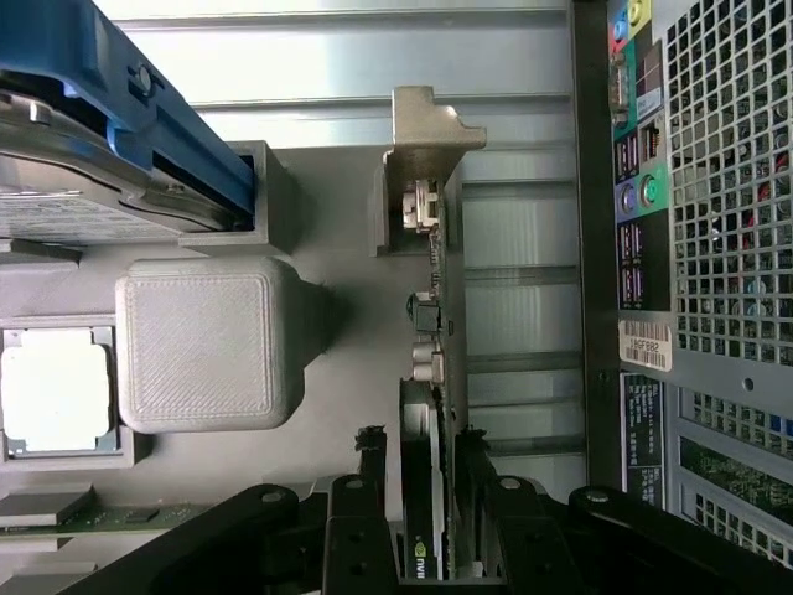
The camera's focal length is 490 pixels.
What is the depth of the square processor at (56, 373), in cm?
20.6
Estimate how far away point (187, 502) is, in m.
0.215
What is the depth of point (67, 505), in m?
0.196
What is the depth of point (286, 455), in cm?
21.6
